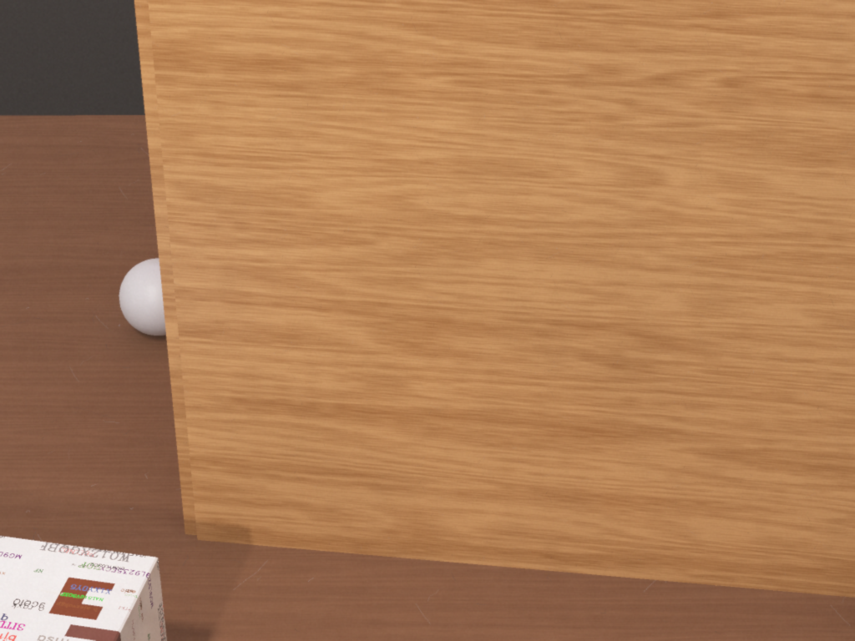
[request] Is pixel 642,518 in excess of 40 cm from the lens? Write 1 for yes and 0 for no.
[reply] 1
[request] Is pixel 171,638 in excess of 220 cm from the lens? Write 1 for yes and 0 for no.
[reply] 0
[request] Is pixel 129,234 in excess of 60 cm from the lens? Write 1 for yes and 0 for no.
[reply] 1
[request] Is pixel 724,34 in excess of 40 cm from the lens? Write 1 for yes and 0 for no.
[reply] 1
